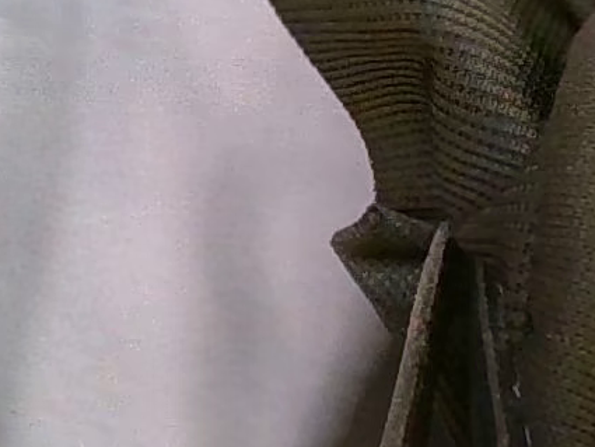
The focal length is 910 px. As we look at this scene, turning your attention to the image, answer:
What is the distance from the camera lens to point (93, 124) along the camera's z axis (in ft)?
0.880

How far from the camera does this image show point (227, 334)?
0.865 ft

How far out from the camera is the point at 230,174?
0.272 m

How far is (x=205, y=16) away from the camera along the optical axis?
278 mm

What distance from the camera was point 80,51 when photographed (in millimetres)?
270

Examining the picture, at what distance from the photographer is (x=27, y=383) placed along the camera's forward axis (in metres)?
0.259

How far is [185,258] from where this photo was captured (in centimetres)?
26.7

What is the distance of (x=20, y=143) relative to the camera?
10.44 inches

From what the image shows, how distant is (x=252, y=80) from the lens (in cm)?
27.7
